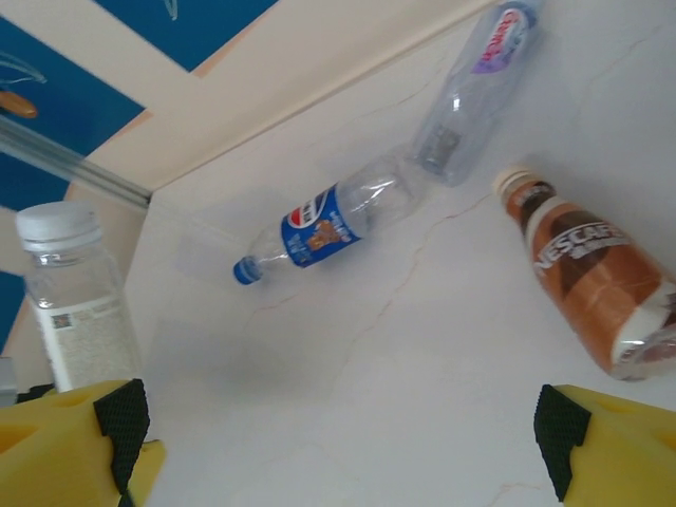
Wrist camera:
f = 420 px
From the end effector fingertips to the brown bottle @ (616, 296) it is 0.184 m.
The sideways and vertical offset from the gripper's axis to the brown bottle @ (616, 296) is 0.141 m to the right and 0.042 m down.
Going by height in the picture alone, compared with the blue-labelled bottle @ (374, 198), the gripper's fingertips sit lower.
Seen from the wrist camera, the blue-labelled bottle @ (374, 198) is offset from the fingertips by 0.031 m to the right.
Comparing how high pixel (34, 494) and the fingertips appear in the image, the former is lower.
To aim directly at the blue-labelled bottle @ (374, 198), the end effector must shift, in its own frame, down.
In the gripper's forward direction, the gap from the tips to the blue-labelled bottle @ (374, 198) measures 0.292 m.
